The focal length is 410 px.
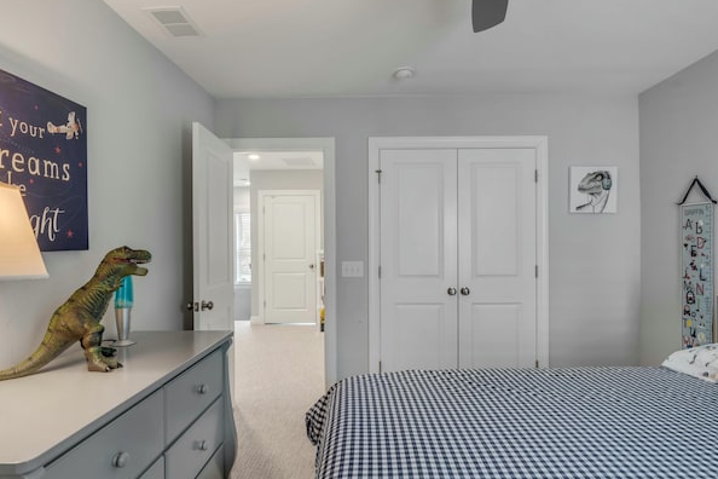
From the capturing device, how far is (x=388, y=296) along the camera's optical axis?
3.14 m

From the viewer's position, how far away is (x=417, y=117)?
3.14 metres

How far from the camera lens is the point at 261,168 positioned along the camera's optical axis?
6.23 metres

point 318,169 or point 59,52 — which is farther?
point 318,169

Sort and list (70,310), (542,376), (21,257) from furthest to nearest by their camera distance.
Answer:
(542,376), (70,310), (21,257)

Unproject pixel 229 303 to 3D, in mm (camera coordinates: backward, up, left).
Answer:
(-2963, -451, 924)

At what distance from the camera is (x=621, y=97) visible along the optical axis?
3048 millimetres

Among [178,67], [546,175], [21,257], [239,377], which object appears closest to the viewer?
[21,257]

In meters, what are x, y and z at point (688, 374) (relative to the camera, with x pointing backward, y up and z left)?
(-1.84, -0.61, -1.50)

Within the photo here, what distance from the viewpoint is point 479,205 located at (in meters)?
3.11

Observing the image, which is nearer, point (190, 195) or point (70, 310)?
point (70, 310)

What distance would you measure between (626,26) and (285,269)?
5.12m

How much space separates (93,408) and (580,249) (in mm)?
3117

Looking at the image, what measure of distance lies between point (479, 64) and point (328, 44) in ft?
3.14

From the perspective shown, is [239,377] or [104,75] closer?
[104,75]

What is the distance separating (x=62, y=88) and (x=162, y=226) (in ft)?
2.99

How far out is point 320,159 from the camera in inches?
213

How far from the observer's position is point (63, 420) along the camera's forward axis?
0.99 meters

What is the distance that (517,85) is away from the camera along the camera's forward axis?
291 cm

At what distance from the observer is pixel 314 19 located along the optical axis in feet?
6.73

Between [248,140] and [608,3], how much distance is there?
239cm

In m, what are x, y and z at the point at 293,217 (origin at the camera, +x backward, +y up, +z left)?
(-6.30, 0.34, 1.00)

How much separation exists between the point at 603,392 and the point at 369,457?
3.47 feet
